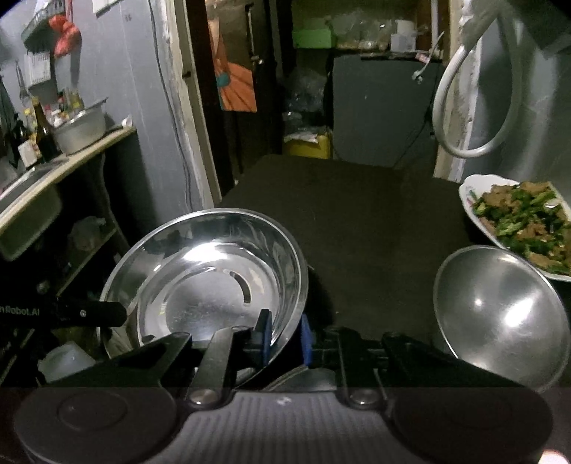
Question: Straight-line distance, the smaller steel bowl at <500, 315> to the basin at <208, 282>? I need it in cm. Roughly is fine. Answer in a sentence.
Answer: Between the smaller steel bowl at <500, 315> and the basin at <208, 282>, the distance is 25 centimetres.

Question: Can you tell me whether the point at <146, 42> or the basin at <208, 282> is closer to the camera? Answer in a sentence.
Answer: Of the point at <146, 42> and the basin at <208, 282>, the camera is closer to the basin at <208, 282>.

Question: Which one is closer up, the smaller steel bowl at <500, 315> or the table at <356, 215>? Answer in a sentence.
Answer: Between the smaller steel bowl at <500, 315> and the table at <356, 215>, the one that comes first in depth is the smaller steel bowl.

